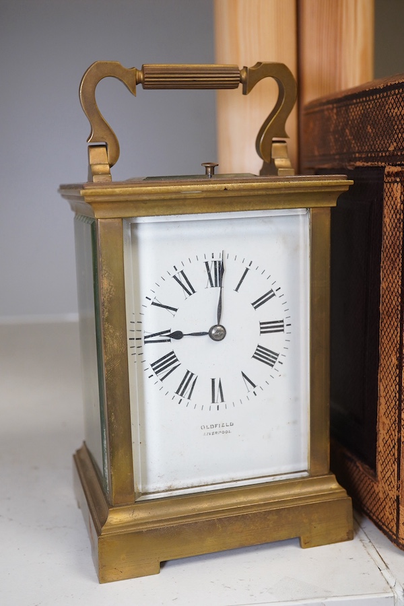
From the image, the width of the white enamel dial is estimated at 6.4 centimeters.
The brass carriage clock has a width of 8.8 centimeters.
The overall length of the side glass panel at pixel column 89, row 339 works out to 9.8 centimeters.
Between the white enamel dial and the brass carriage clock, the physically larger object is the brass carriage clock.
